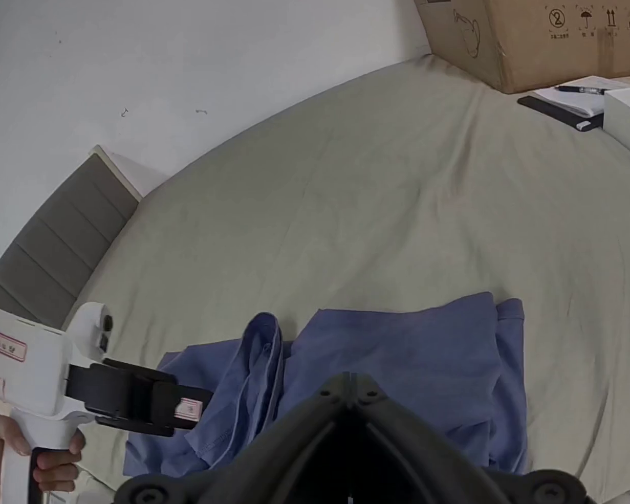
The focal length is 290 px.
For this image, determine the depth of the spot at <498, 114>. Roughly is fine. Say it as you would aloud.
Thirty-nine centimetres
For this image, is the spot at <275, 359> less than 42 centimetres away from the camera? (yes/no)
Yes
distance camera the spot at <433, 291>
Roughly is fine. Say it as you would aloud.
Twenty-five centimetres
